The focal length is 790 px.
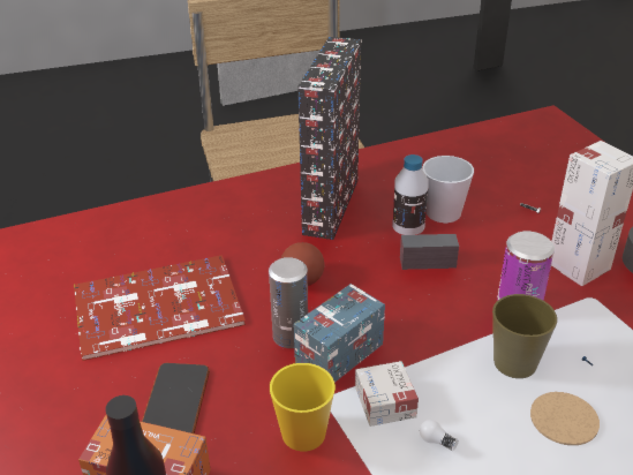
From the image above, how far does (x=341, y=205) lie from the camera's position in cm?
137.7

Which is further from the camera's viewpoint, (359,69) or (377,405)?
(359,69)

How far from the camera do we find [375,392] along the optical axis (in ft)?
3.37

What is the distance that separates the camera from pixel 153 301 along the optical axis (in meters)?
1.22

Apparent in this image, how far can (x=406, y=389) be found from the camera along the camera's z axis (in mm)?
1032

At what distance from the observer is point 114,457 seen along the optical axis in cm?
79.0

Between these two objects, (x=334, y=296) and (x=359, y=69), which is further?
(x=359, y=69)

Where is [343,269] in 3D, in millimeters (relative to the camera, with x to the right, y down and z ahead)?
(43, 52, 1289)

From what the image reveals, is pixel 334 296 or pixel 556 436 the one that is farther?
pixel 334 296

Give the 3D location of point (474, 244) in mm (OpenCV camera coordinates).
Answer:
(265, 13, 1337)

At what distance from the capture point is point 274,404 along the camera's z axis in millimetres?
958

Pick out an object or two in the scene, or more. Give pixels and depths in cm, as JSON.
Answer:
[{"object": "box", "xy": [340, 331], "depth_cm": 106.1}, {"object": "cup", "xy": [521, 319], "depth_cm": 111.4}, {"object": "bottle", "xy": [135, 467], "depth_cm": 78.9}]

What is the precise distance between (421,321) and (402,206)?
0.738 feet

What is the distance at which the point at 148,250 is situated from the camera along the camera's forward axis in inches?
52.50

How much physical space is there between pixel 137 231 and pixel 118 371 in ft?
1.10

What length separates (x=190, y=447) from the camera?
3.037 feet

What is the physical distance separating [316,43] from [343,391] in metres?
1.40

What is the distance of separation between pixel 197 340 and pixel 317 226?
30.7 centimetres
